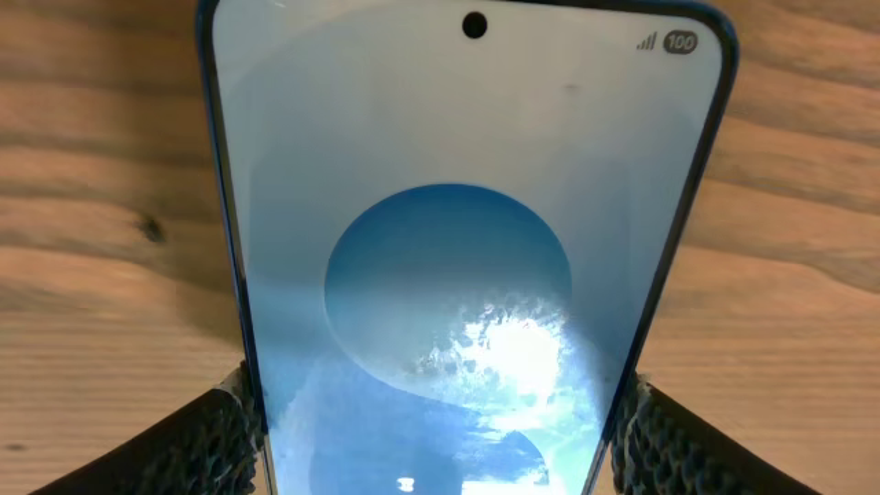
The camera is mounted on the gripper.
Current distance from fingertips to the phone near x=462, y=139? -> approx. 5.7 centimeters
